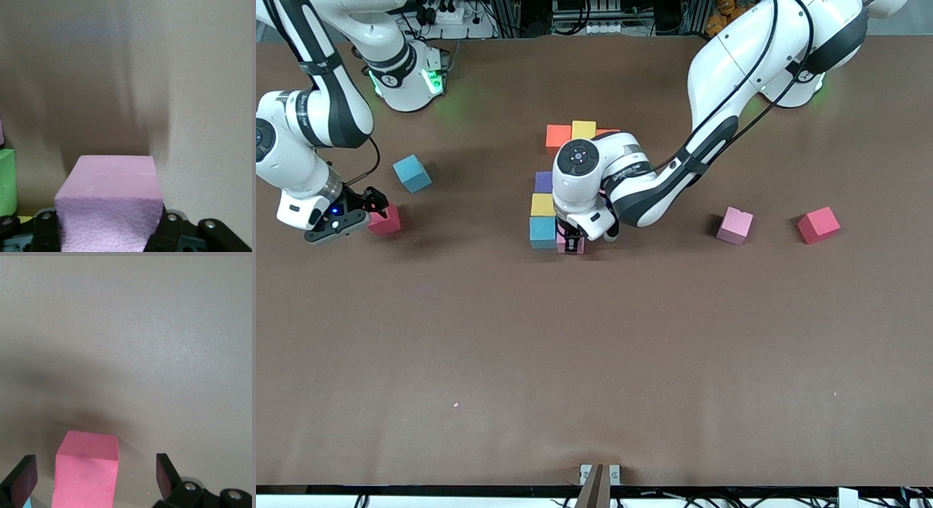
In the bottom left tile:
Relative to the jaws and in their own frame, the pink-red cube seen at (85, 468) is 11 millimeters left, 20 millimeters down and 16 millimeters forward.
